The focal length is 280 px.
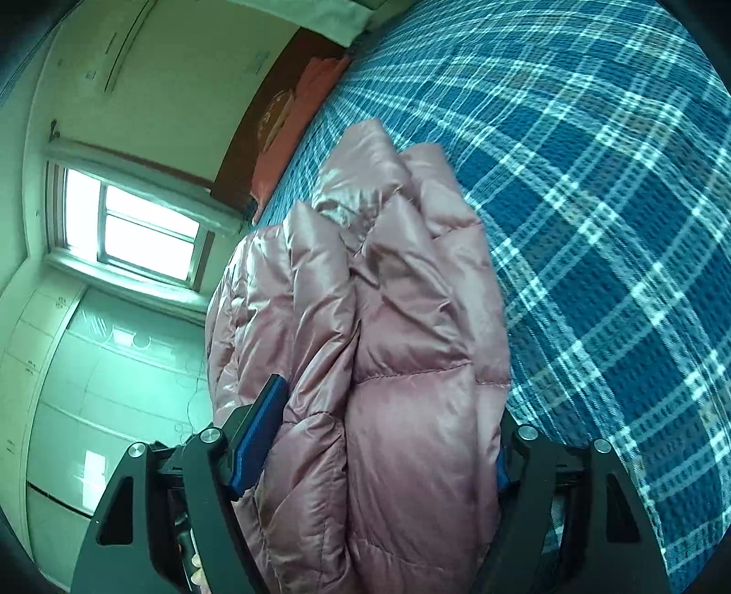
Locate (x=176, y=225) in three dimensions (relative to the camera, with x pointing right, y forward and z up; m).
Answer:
(-1.666, 1.911, 0.706)

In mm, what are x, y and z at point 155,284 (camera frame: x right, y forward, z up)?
(-2052, 2094, 217)

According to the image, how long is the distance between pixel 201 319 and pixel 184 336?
0.24 meters

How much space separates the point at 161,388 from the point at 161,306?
79.4cm

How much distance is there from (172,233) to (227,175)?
0.88m

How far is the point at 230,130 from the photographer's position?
4.698 ft

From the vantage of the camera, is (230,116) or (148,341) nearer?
(230,116)

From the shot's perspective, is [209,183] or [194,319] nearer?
[209,183]

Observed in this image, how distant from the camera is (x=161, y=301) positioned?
2112mm

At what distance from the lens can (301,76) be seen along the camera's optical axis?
3.973 feet

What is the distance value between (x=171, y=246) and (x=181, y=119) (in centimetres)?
118.3

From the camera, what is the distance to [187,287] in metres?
2.29

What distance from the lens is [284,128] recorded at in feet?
4.05

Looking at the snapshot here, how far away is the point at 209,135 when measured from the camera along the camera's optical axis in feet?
4.61

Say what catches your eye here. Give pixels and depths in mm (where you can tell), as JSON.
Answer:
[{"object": "headboard", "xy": [269, 119], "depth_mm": 1213}, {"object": "orange pillow", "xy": [310, 92], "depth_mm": 1130}, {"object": "pink puffer jacket", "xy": [379, 329]}]

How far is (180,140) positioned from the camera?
134.6 centimetres

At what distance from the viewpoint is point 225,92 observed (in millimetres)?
1238

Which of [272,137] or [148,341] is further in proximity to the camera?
[148,341]
